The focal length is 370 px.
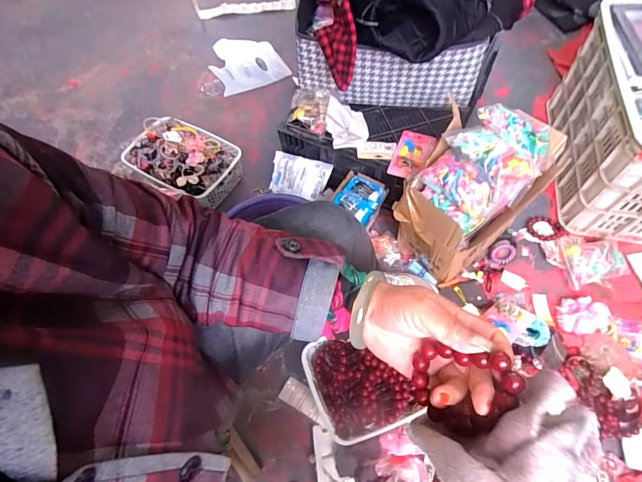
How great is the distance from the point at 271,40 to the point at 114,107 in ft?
2.086

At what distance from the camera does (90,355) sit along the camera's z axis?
207mm

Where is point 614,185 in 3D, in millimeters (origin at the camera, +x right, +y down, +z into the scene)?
(617, -116, 758)

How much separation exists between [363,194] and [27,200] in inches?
28.32

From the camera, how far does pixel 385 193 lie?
0.887 m

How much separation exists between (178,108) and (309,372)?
1032mm

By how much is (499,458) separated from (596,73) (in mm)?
989

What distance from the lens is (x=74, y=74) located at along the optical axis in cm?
146.4

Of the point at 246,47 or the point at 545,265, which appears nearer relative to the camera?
the point at 545,265

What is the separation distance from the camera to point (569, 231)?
911 millimetres

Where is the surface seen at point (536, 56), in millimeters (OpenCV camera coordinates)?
(732, -625, 1228)

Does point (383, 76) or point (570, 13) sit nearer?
point (383, 76)

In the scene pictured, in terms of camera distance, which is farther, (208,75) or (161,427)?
(208,75)

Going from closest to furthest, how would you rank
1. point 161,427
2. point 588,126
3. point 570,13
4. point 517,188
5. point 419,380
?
point 161,427 → point 419,380 → point 517,188 → point 588,126 → point 570,13

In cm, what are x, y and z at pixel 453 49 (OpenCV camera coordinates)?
(26.3, -37.9, 71.8)

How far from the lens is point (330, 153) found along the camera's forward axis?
0.905 metres

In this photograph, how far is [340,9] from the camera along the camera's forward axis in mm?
678

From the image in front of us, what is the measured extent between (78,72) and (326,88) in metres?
1.220

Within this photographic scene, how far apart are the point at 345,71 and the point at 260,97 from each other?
0.570 meters

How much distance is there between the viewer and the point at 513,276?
86.3 centimetres

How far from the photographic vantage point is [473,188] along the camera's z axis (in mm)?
648

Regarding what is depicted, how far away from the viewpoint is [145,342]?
0.834ft

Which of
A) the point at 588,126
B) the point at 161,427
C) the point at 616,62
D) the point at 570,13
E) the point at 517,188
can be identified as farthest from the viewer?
the point at 570,13
